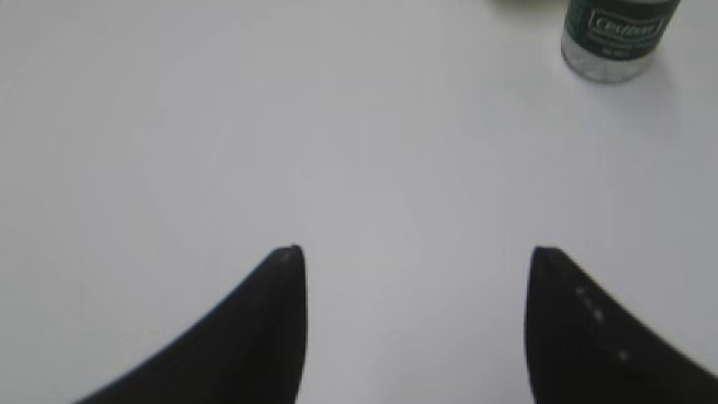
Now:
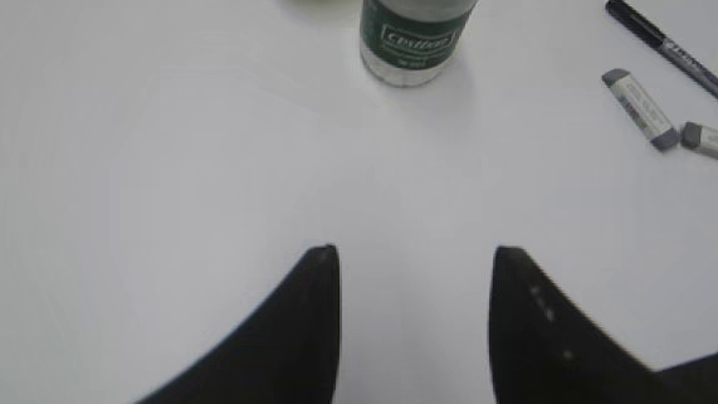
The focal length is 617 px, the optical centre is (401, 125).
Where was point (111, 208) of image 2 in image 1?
[341, 159]
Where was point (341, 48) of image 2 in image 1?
[543, 46]
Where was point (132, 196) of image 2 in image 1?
[358, 152]
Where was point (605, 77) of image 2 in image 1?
out of view
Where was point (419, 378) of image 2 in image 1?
hidden
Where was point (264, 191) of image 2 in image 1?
[469, 160]
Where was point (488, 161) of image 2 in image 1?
[690, 155]
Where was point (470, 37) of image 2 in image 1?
[672, 42]
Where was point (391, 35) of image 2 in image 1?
[599, 21]
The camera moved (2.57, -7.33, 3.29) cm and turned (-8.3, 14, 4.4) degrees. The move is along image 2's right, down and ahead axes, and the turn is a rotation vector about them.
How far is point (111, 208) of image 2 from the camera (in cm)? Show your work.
In image 1: (341, 159)
Lens distortion: small
Corrected for the turn = (341, 159) rotated by (8.3, -14, -4.4) degrees = (181, 79)
Shift in y = 79 - 208 = -129 px
Pixels from centre = 79 - 125 = -46 px
Depth = (focal length * move down - pixels from centre * move ahead) / shift = (617 * (-7.33) - (-46) * 3.29) / (-129) = (-4522.61 - (-151.34)) / (-129) = -4371.27 / (-129) = 33.9 cm
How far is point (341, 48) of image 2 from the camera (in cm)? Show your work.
In image 1: (543, 46)
Lens distortion: small
Corrected for the turn = (543, 46) rotated by (8.3, -14, -4.4) degrees = (382, -49)
Shift in y = -49 - 48 = -97 px
Pixels from centre = -49 - 125 = -174 px
Depth = (focal length * move down - pixels from centre * move ahead) / shift = (617 * (-7.33) - (-174) * 3.29) / (-97) = (-4522.61 - (-572.46)) / (-97) = -3950.15 / (-97) = 40.7 cm
